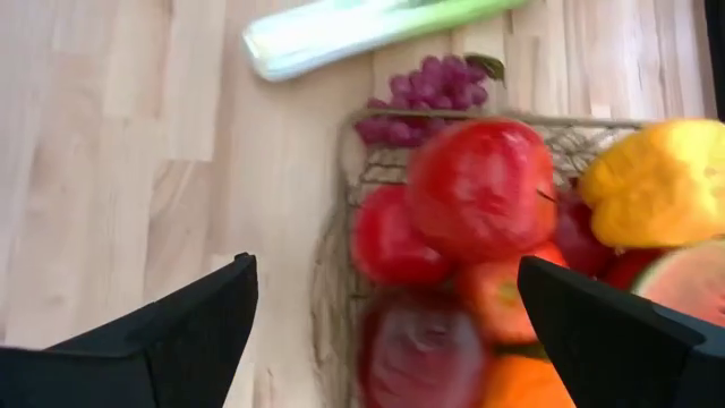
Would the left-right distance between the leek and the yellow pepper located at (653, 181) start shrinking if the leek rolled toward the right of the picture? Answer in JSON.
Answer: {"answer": "yes"}
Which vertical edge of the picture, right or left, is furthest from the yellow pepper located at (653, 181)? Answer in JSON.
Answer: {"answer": "left"}
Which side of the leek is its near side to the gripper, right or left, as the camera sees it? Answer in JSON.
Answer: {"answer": "right"}
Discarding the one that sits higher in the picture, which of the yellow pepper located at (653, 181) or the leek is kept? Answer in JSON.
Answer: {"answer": "the yellow pepper"}
